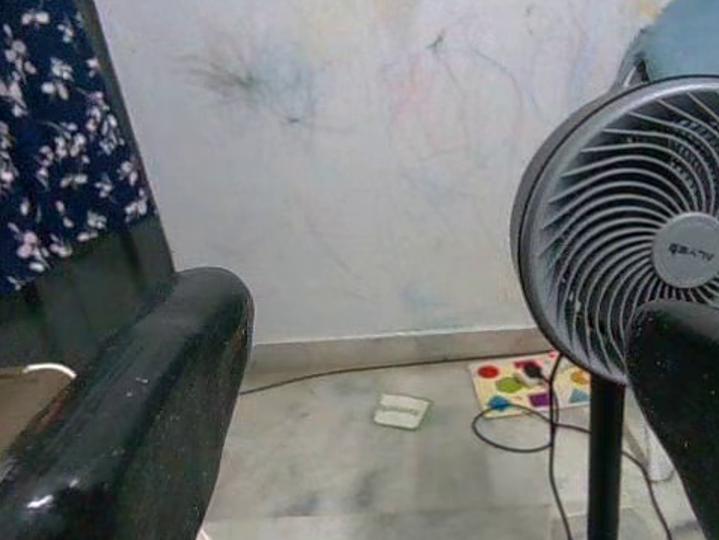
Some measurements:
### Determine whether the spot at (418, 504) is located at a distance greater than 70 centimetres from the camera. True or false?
True

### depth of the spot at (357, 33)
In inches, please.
46.7 inches, roughly.

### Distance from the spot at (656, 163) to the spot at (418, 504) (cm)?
The distance is about 81.5 centimetres.

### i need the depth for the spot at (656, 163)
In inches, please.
Around 17.9 inches.

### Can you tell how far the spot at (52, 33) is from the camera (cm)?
It's roughly 96.4 centimetres from the lens.

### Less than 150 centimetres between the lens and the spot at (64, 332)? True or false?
True

